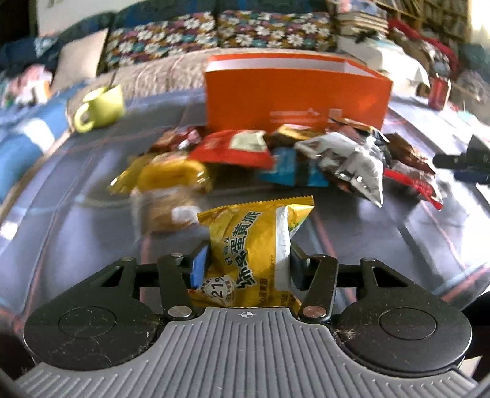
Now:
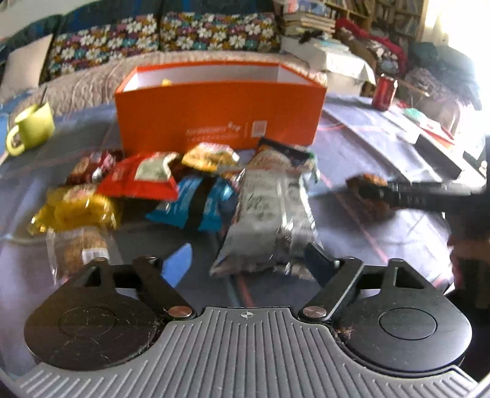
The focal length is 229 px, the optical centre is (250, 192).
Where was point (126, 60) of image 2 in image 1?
[186, 54]
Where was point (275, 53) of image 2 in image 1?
[333, 52]
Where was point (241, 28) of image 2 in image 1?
[298, 26]
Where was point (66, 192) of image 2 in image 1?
[153, 158]
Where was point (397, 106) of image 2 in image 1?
[450, 109]
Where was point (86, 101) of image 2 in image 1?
[150, 90]
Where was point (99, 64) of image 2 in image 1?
[159, 58]
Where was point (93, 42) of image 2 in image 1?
[151, 37]
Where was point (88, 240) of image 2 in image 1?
[178, 200]
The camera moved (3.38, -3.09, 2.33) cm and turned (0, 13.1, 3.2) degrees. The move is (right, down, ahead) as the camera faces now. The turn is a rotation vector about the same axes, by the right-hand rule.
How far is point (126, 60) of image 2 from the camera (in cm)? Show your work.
In image 1: (186, 54)
Lens distortion: too large to triangulate
Depth ~ 90.4 cm
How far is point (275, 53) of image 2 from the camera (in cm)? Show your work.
In image 1: (333, 52)
Lens distortion: too large to triangulate
Depth ~ 119.1 cm
